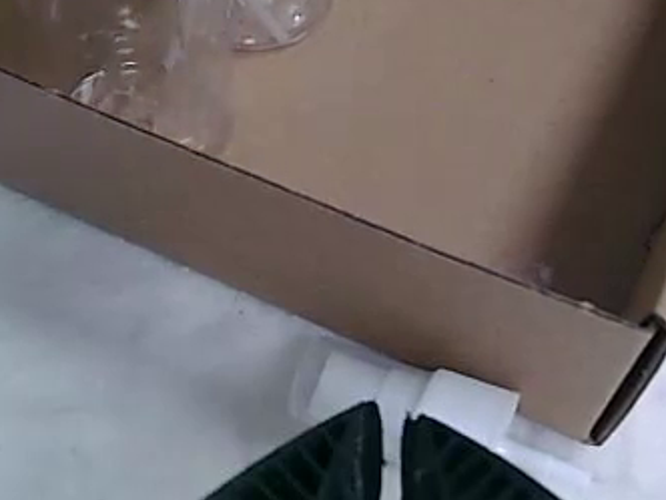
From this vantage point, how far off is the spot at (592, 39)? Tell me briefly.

About 28.1 cm.

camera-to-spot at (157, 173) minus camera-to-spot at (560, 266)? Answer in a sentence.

My estimate is -4.0 cm.

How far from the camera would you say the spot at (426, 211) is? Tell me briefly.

Depth: 25.0 cm.

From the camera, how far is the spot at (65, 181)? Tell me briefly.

Maybe 22.8 cm.

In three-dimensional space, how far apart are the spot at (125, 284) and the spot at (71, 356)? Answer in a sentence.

That's roughly 2.3 cm.

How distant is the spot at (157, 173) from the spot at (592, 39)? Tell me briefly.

~15.2 cm

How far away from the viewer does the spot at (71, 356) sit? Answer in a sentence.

That's 22.4 cm.

